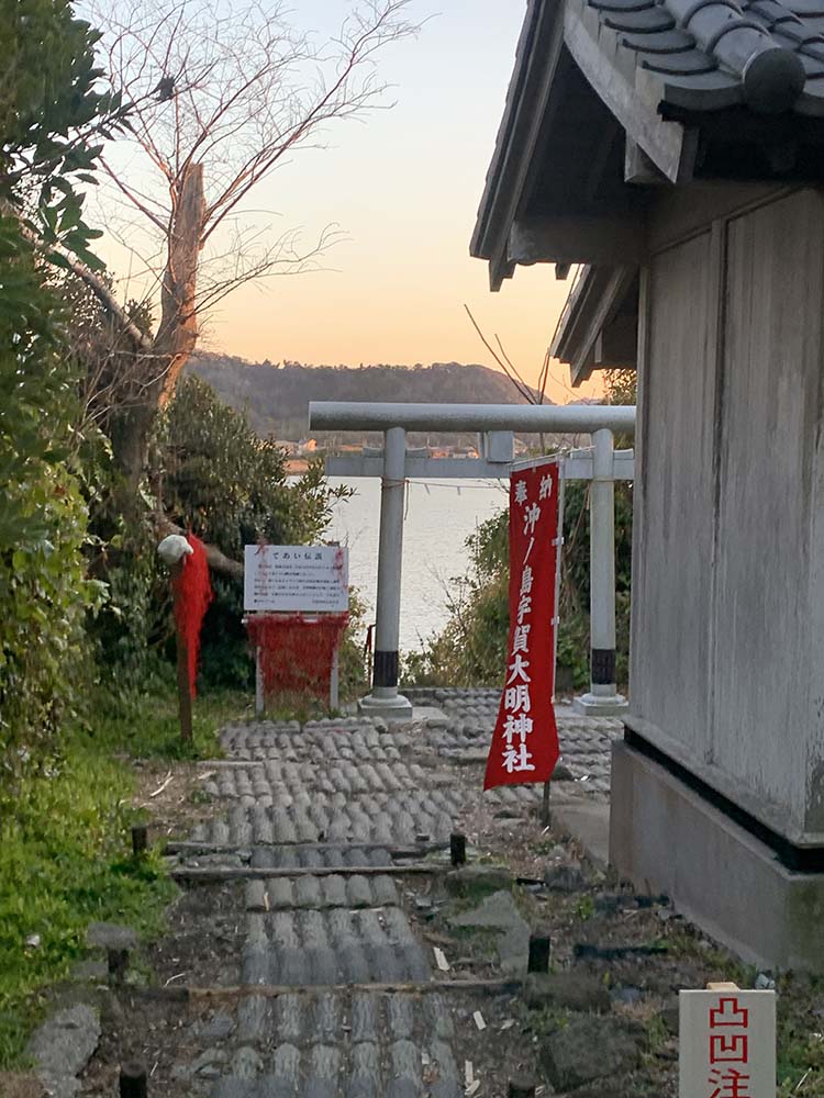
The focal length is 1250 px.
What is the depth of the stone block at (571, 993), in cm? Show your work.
Opposite edges: (523, 988), (609, 993)
Real span ≈ 32.5 cm
Span in the image = √((609 - 523)² + (993 - 988)²) = 86 px
Distance from the camera = focal length · real span / span in the image = 1250 · 32.5 / 86 = 472.4 cm
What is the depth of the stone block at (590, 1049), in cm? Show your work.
Opposite edges: (540, 1064), (642, 1031)
Real span ≈ 35.7 cm
Span in the image = √((642 - 540)² + (1064 - 1031)²) = 107 px
Distance from the camera = focal length · real span / span in the image = 1250 · 35.7 / 107 = 417.1 cm
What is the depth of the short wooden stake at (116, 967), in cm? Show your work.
Opposite edges: (117, 947), (117, 983)
Real span ≈ 14.6 cm
Span in the image = 983 - 947 = 36 px
Distance from the camera = focal length · real span / span in the image = 1250 · 14.6 / 36 = 506.9 cm
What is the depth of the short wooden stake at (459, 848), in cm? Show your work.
Opposite edges: (458, 830), (457, 867)
Real span ≈ 21.0 cm
Span in the image = √((458 - 457)² + (867 - 830)²) = 37 px
Distance from the camera = focal length · real span / span in the image = 1250 · 21.0 / 37 = 709.5 cm
